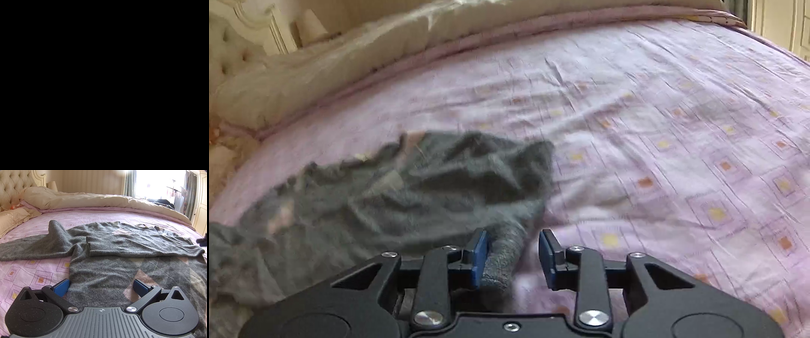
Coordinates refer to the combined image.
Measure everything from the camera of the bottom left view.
**Question:** Distance of the surface at (132,205) from the lens, in inches? Leave out the unit.
**Answer:** 26.2

**Question:** What's the range from the camera to the surface at (168,220), in inches? Leave out the unit.
**Answer:** 25.5

**Question:** Distance of the sweater located at (116,251) from camera < 20 inches? Yes or no?
**Answer:** yes

**Question:** Length of the straight line joining the sweater located at (116,251) and the duvet located at (90,200), in inches? Leave out the unit.
**Answer:** 22.5

**Question:** How far does the duvet located at (90,200) lie from the point of view of this shot, in inches? Leave out the unit.
**Answer:** 24.2

**Question:** does the surface at (146,226) sit closer to the lens than the surface at (77,175) does
Yes or no?
**Answer:** yes

**Question:** Estimate the distance between the camera and the surface at (151,287). (Unit: inches) Leave out the unit.
**Answer:** 3.7

